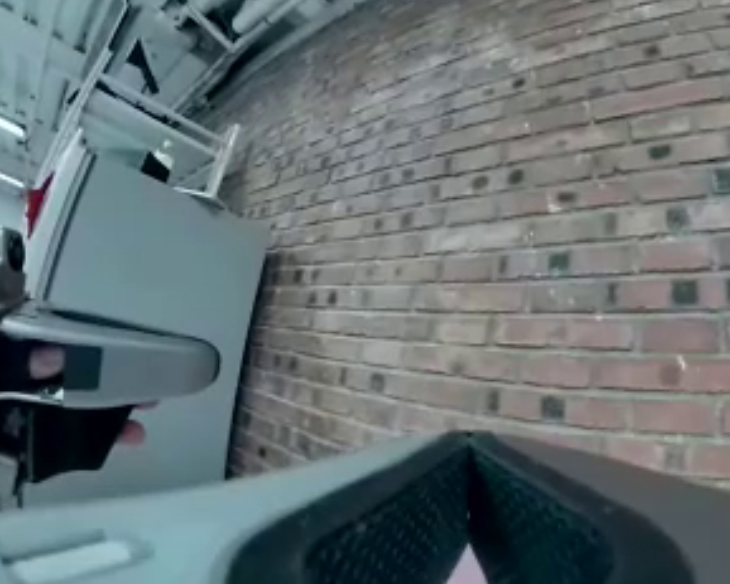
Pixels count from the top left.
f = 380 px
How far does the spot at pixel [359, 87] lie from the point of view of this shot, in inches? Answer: The camera is 44.1 in from the spot at pixel [359, 87].
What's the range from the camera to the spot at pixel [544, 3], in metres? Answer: 0.697 m, roughly.
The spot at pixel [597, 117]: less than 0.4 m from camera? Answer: Nope
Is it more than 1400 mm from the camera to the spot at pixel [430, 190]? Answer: Nope
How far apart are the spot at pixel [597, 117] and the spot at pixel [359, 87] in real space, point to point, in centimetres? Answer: Straight line: 78.7 cm.
